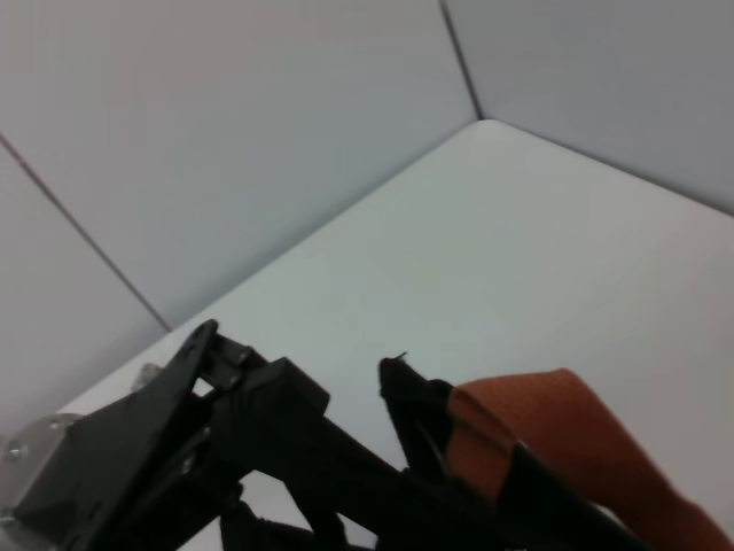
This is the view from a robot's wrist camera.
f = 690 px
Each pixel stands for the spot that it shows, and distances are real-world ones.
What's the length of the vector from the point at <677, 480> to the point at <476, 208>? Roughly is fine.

33 cm

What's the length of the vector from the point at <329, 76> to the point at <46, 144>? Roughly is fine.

26 cm

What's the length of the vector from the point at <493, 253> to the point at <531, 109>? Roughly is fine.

17 cm

